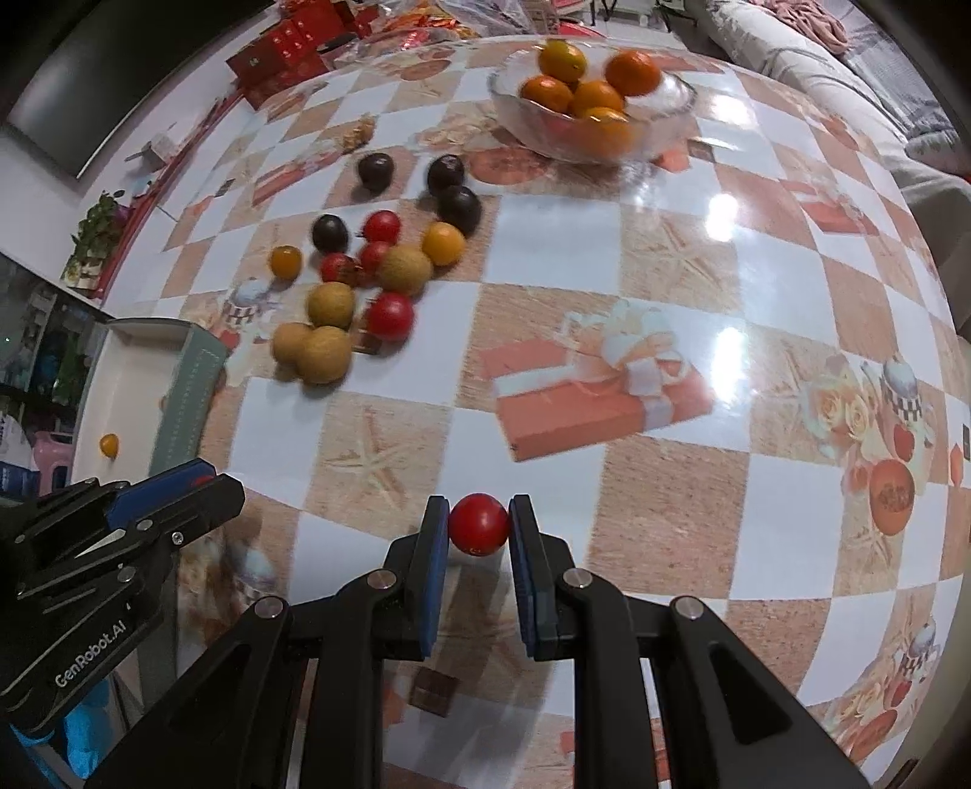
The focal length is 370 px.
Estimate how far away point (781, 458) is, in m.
0.124
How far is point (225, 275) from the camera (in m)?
0.230
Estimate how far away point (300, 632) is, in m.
0.064
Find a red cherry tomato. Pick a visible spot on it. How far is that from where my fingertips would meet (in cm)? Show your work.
Where the fingertips would meet: pixel (480, 518), depth ≈ 12.9 cm
Red cherry tomato: pixel (477, 521), depth ≈ 11.2 cm
Forward = object depth - fingertip depth = 11.2 - 12.9 = -1.7 cm
Right of the fingertips ≈ -0.1 cm
Down from the fingertips ≈ -0.4 cm
Straight-line distance = √(forward² + right² + down²) = √((-1.7)² + (-0.1)² + (-0.4)²) = 1.7 cm
